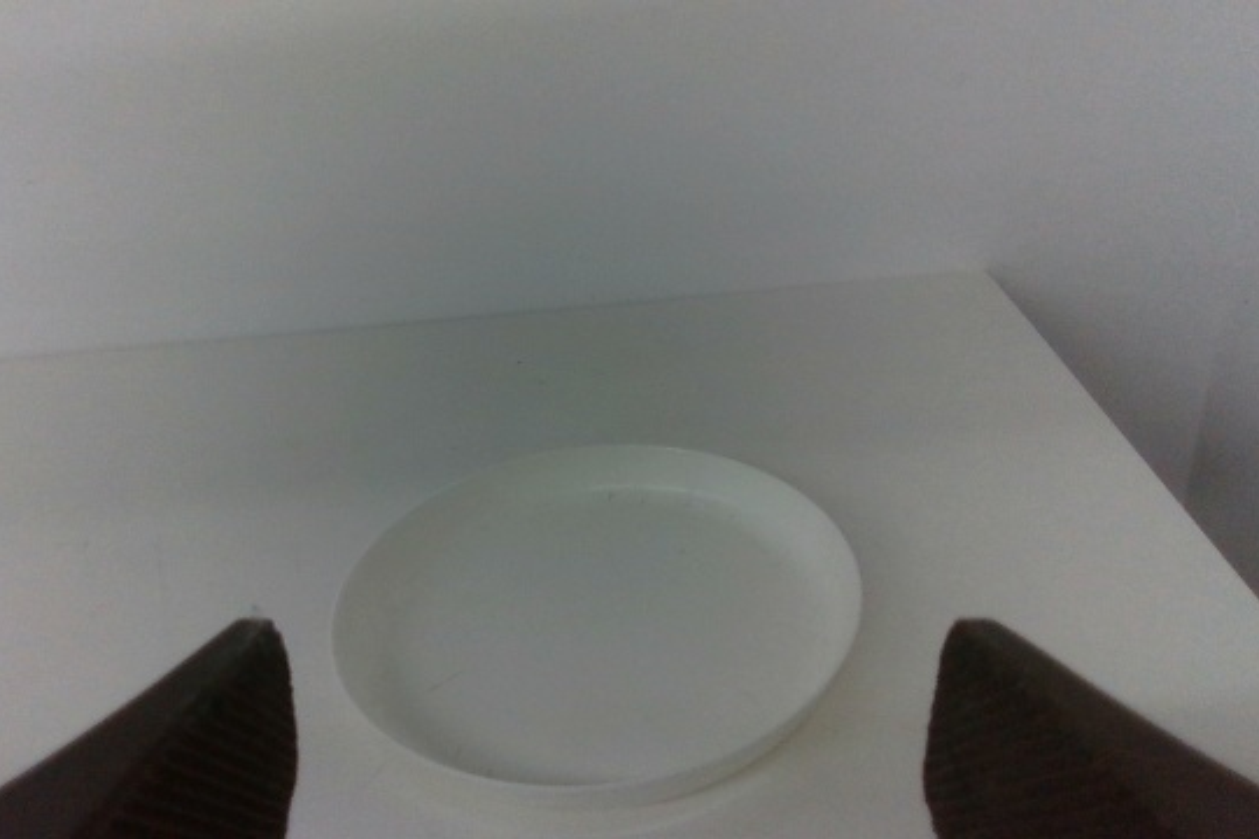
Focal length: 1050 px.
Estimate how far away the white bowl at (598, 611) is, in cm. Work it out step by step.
Actual size ≈ 17.7 cm
Opposite edges: (341, 590), (851, 642)
Size in pixels = √((851 - 341)² + (642 - 590)²) = 513 px
Distance = focal length · actual size / size in pixels = 1050 · 17.7 / 513 = 36.2 cm
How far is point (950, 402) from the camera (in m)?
0.49
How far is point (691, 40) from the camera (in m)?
0.57
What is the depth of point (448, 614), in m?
0.39
